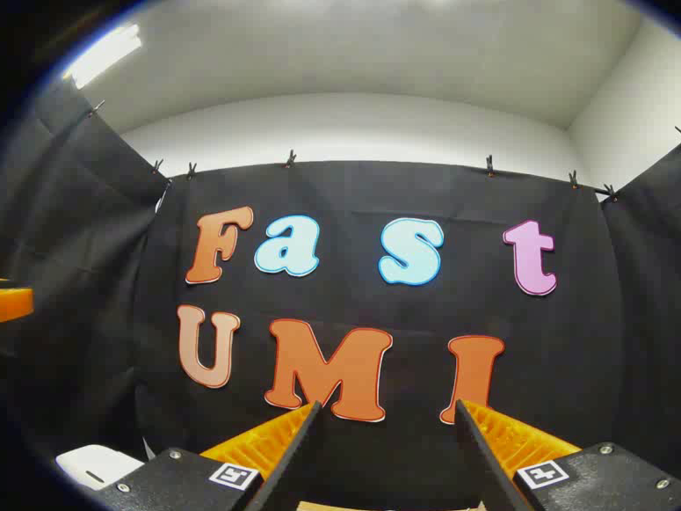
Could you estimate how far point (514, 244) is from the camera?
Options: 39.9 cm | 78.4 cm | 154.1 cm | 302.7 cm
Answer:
78.4 cm
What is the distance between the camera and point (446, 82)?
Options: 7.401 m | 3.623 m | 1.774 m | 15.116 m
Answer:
1.774 m
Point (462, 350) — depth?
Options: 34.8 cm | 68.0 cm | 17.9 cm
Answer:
68.0 cm
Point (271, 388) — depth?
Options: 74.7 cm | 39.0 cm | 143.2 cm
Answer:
74.7 cm
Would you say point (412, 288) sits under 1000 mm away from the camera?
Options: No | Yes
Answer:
Yes
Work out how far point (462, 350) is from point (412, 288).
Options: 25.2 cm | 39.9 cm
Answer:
25.2 cm
